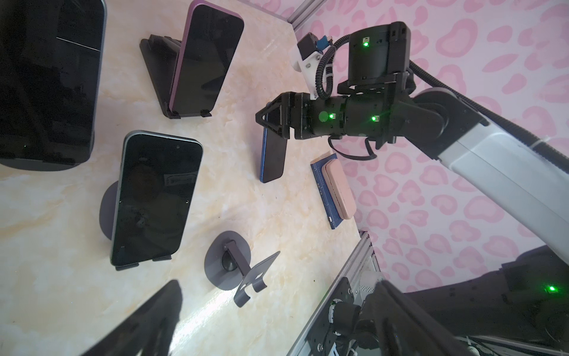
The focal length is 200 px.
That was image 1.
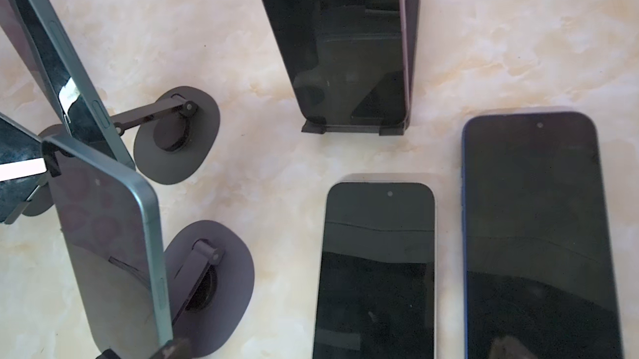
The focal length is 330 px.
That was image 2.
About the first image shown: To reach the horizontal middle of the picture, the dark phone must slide right.
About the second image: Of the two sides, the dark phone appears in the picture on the right.
